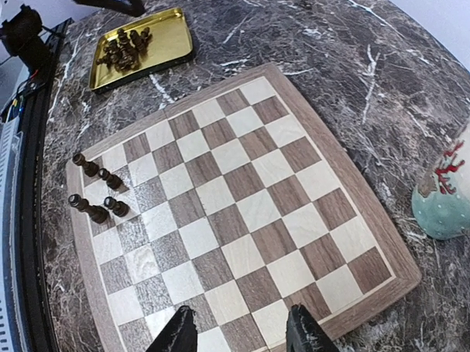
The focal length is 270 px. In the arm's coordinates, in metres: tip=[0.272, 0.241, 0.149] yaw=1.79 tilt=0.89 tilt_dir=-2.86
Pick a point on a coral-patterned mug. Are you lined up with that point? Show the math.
Coral-patterned mug: at (453, 199)
Going straight down, the gripper lands at: (253, 309)
Gap right in the picture ≈ 0.165 m
Gap up in the picture ≈ 0.066 m
Picture right, in the arm's axes = (cos(yaw), sin(yaw)) = (cos(1.79), sin(1.79)) = (-0.217, 0.976)
Picture up, in the arm's axes = (-sin(yaw), cos(yaw)) = (-0.976, -0.217)
Move = gap right × picture right + gap up × picture up = 0.165 × (-0.217, 0.976) + 0.066 × (-0.976, -0.217) = (-0.100, 0.147) m
Goal = tip + move = (0.272, 0.241) + (-0.100, 0.147) = (0.172, 0.388) m
Distance to move = √((-0.100)² + 0.147²) = 0.178 m
Lined up (within 0.02 m)? 0.178 ≥ 0.02, so no
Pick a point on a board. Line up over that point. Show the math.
Board: at (255, 219)
Going straight down, the gripper lands at: (253, 309)
Gap right in the picture ≈ 0.004 m
Gap up in the picture ≈ 0.076 m
Picture right, in the arm's axes = (cos(yaw), sin(yaw)) = (cos(1.79), sin(1.79)) = (-0.217, 0.976)
Picture up, in the arm's axes = (-sin(yaw), cos(yaw)) = (-0.976, -0.217)
Move = gap right × picture right + gap up × picture up = 0.004 × (-0.217, 0.976) + 0.076 × (-0.976, -0.217) = (-0.075, -0.013) m
Goal = tip + move = (0.272, 0.241) + (-0.075, -0.013) = (0.197, 0.228) m
Distance to move = √((-0.075)² + (-0.013)²) = 0.076 m
Lined up before moving (within 0.02 m)? 0.076 ≥ 0.02, so no
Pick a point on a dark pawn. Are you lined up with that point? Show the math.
Dark pawn: at (97, 213)
Going straight down, the gripper lands at: (253, 309)
Gap right in the picture ≈ -0.150 m
Gap up in the picture ≈ 0.082 m
Picture right, in the arm's axes = (cos(yaw), sin(yaw)) = (cos(1.79), sin(1.79)) = (-0.217, 0.976)
Picture up, in the arm's axes = (-sin(yaw), cos(yaw)) = (-0.976, -0.217)
Move = gap right × picture right + gap up × picture up = -0.150 × (-0.217, 0.976) + 0.082 × (-0.976, -0.217) = (-0.047, -0.164) m
Goal = tip + move = (0.272, 0.241) + (-0.047, -0.164) = (0.225, 0.077) m
Distance to move = √((-0.047)² + (-0.164)²) = 0.171 m
Lined up (within 0.02 m)? 0.171 ≥ 0.02, so no
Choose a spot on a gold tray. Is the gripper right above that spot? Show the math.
Gold tray: at (171, 43)
Going straight down, the gripper lands at: (253, 309)
Gap right in the picture ≈ -0.125 m
Gap up in the picture ≈ 0.382 m
Picture right, in the arm's axes = (cos(yaw), sin(yaw)) = (cos(1.79), sin(1.79)) = (-0.217, 0.976)
Picture up, in the arm's axes = (-sin(yaw), cos(yaw)) = (-0.976, -0.217)
Move = gap right × picture right + gap up × picture up = -0.125 × (-0.217, 0.976) + 0.382 × (-0.976, -0.217) = (-0.346, -0.205) m
Goal = tip + move = (0.272, 0.241) + (-0.346, -0.205) = (-0.074, 0.036) m
Distance to move = √((-0.346)² + (-0.205)²) = 0.402 m
Lined up (within 0.02 m)? 0.402 ≥ 0.02, so no
